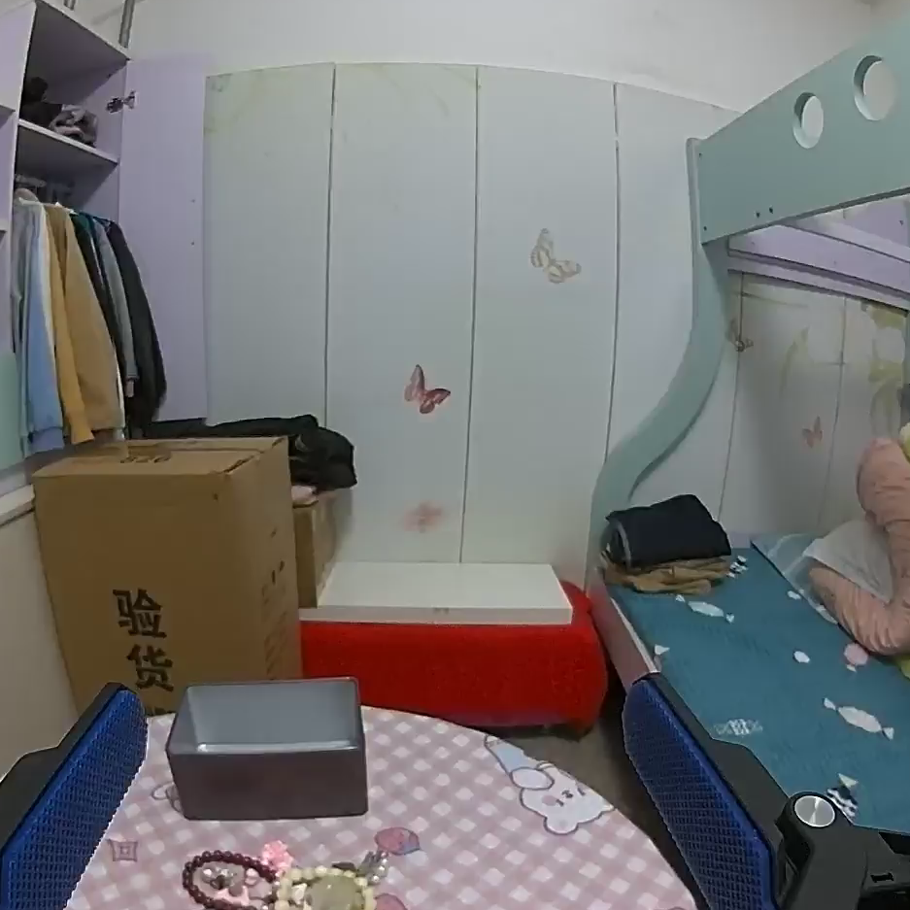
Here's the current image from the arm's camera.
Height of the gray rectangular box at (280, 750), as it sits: 6.8 cm
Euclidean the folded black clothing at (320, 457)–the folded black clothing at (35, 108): 120.0 cm
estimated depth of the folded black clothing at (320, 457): 145.7 cm
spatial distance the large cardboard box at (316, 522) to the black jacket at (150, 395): 57.1 cm
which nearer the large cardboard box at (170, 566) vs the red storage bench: the large cardboard box
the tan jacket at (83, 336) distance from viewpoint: 118.4 cm
